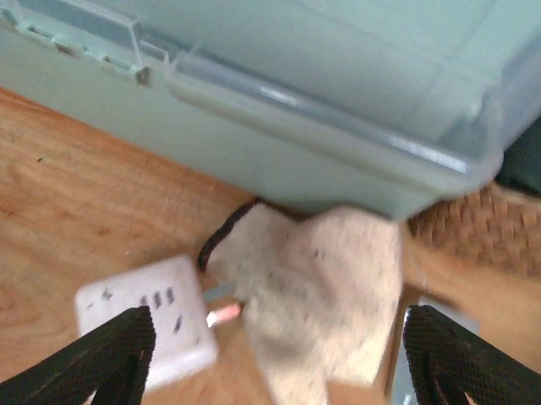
What distance is point (450, 321) from the camera at, in inches? Just the number.
3.1
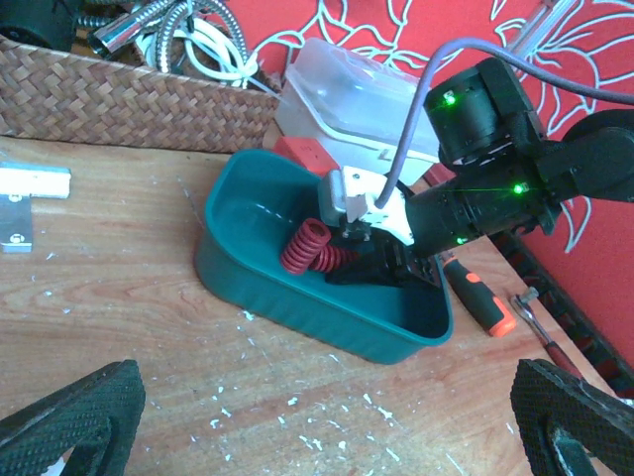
What distance is point (248, 323) from the camera at, in inches? Just the number.
12.6
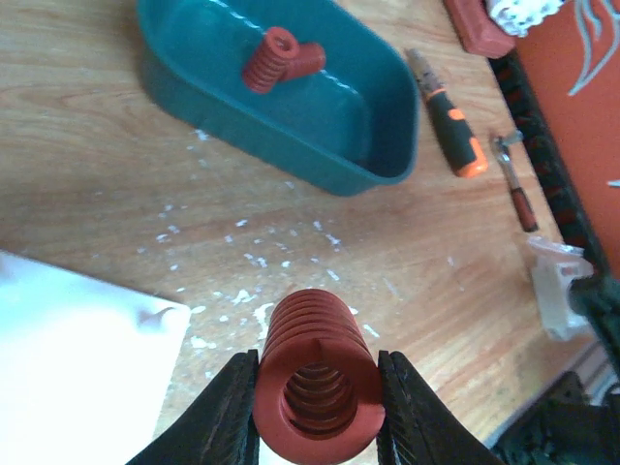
What distance is point (41, 448) from the camera at, in inches? Just the number.
7.5
